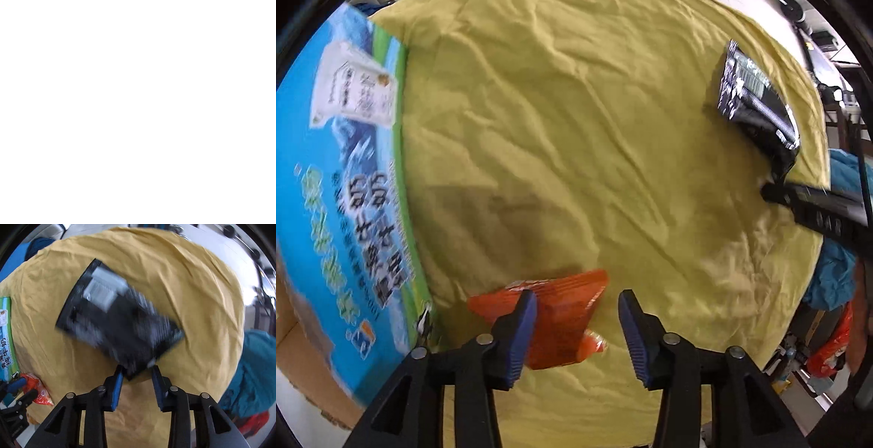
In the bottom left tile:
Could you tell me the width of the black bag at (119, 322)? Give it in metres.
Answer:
approximately 0.063 m
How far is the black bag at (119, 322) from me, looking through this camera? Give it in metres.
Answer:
approximately 0.089 m
